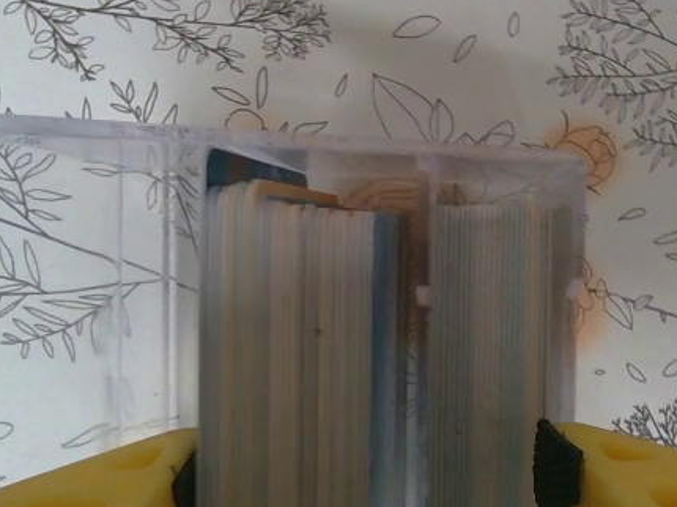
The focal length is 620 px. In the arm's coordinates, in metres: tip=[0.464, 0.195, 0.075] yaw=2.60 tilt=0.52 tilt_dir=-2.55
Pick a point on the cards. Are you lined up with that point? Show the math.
Cards: pixel (298, 362)
Where the gripper would land: (380, 454)
Offset right in the image: about -0.013 m
Offset up in the image: about 0.016 m
Image right, in the arm's axes = (cos(yaw), sin(yaw)) = (cos(2.60), sin(2.60)) = (-0.857, 0.516)
Image up, in the arm's axes = (-sin(yaw), cos(yaw)) = (-0.516, -0.857)
Move = offset right * image right + offset up * image up = -0.013 * (-0.857, 0.516) + 0.016 * (-0.516, -0.857) = (0.003, -0.020) m
Goal = tip + move = (0.464, 0.195) + (0.003, -0.020) = (0.467, 0.175) m
Distance to move = sqrt(0.003^2 + (-0.020)^2) = 0.02022 m
Lined up (within 0.02 m)? 0.02022 >= 0.02, so no
